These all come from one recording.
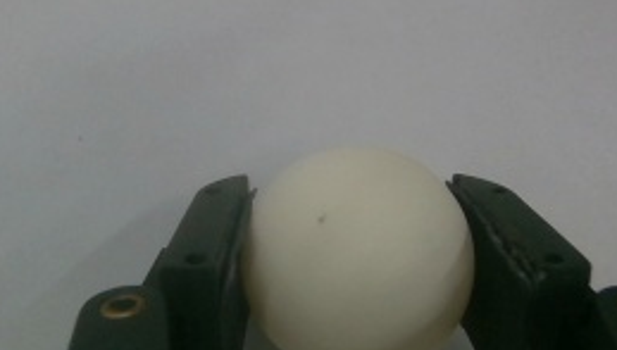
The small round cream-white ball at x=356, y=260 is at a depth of 6.4 cm.
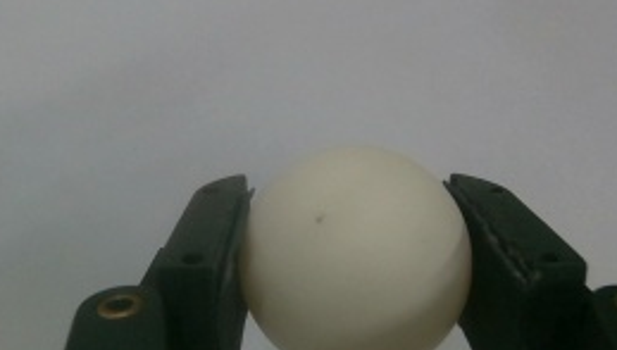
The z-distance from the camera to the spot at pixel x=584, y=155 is 24.9 cm.
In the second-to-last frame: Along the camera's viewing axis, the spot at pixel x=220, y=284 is 6.6 cm out.
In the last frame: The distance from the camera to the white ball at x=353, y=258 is 7.0 cm.
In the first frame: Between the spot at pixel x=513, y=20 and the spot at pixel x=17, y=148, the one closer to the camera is the spot at pixel x=17, y=148.
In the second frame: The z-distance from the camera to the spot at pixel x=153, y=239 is 18.3 cm.
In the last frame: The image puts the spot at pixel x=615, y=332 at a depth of 5.6 cm.
